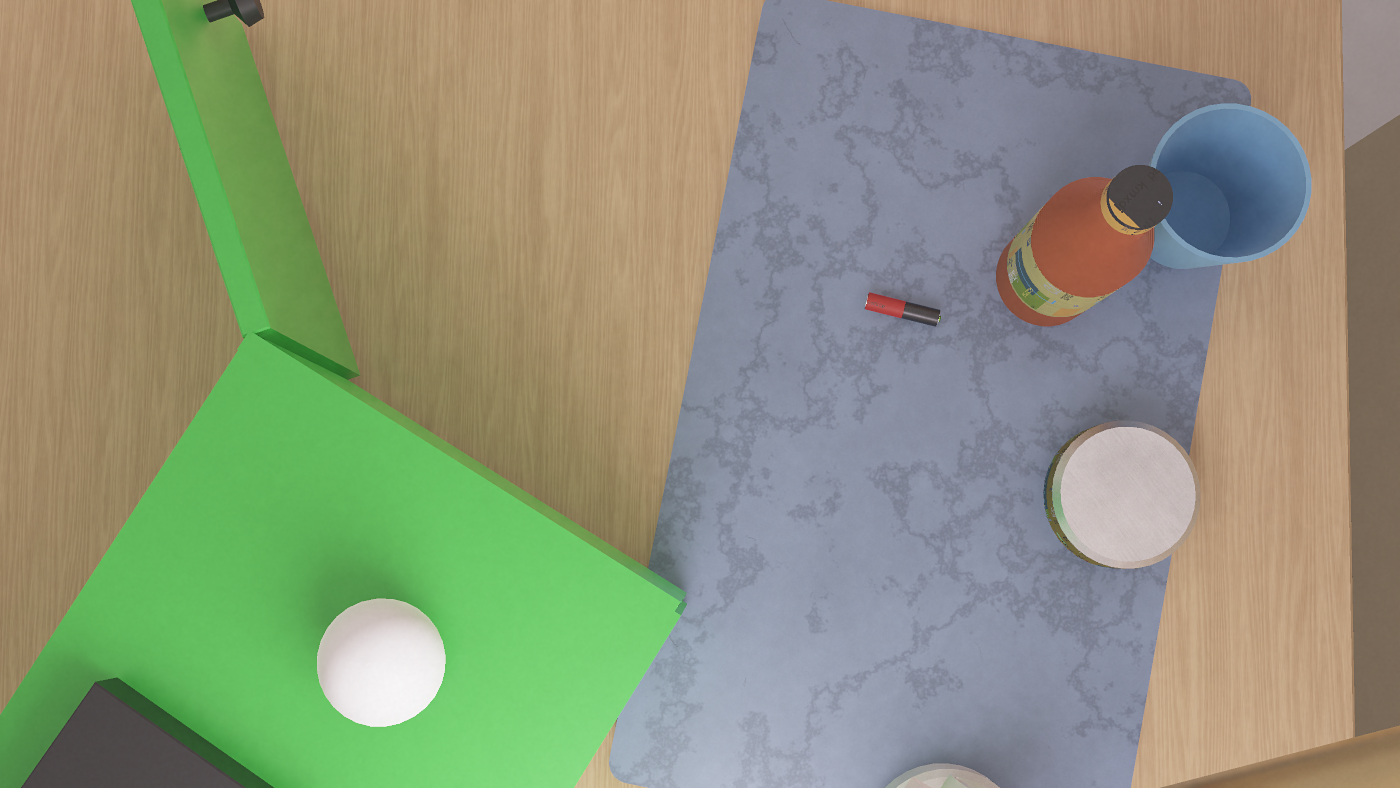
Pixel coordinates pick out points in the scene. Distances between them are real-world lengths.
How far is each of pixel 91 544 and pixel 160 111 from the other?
0.264 m

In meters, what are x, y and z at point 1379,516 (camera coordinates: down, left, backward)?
(0.121, -0.673, -1.724)

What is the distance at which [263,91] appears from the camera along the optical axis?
3.435ft

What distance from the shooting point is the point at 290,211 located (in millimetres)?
993

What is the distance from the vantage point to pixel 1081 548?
0.993 metres

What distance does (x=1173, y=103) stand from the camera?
1.050 meters

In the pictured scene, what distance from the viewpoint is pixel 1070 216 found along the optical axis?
0.876 metres

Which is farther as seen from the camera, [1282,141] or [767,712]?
[767,712]

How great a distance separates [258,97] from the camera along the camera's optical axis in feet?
3.350

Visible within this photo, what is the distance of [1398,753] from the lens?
634mm

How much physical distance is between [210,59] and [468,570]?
314 mm

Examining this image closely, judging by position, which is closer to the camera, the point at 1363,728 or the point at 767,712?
the point at 767,712

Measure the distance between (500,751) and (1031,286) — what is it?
0.388 metres

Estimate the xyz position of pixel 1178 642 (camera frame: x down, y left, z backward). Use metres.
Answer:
(0.146, -0.281, -1.022)

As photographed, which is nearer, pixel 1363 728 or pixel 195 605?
pixel 195 605

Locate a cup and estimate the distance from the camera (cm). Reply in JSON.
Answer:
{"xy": [1229, 187], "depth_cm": 103.0}

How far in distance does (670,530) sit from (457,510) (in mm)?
236

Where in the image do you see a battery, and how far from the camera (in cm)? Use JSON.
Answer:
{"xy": [902, 309], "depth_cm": 102.9}

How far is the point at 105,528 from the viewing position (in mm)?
1033
